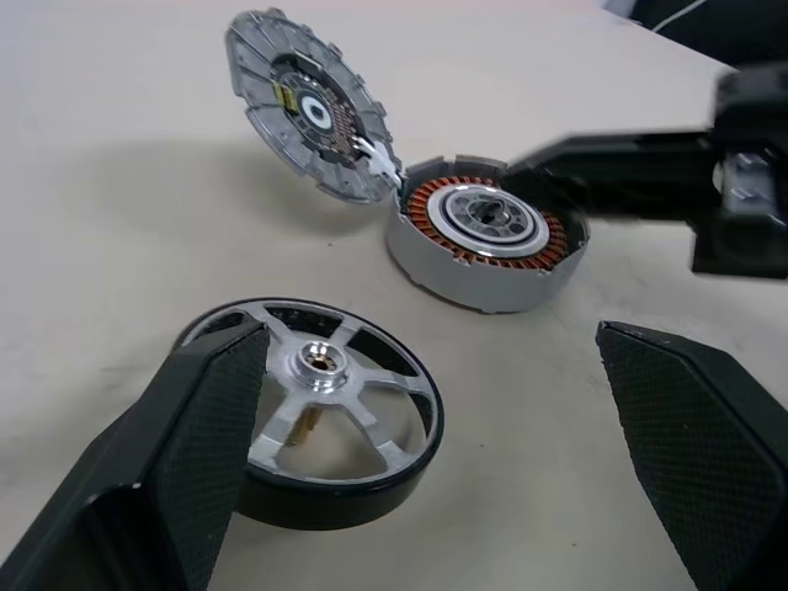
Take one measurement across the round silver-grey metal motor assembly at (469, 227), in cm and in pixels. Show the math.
Physical size ~ 8.5 cm
Edge pixels: (400, 193), (568, 277)
Apparent size = sqrt((568 - 400)**2 + (277 - 193)**2) = 188 px
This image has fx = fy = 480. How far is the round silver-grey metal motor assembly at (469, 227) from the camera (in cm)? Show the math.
Distance from the camera = focal length * physical size / apparent size = 480 * 8.5 / 188 = 21.7 cm
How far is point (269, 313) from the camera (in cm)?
15.6
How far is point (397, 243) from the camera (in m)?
0.213
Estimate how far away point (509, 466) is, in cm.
14.8
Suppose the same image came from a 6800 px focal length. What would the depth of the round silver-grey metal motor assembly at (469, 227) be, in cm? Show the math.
Distance from the camera = focal length * physical size / apparent size = 6800 * 8.5 / 188 = 307.4 cm
